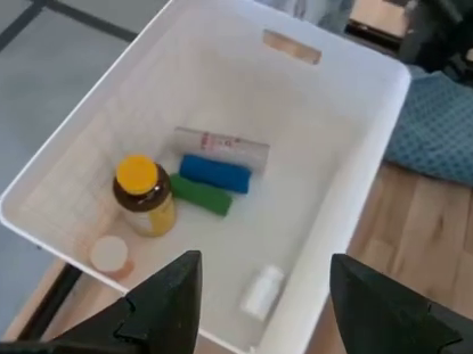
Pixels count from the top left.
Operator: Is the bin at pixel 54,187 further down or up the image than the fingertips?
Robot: up
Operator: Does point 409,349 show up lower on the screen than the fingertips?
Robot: yes
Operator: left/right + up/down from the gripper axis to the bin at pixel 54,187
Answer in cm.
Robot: 20 cm to the left and 6 cm down
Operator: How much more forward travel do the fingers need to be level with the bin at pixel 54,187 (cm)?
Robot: 27 cm
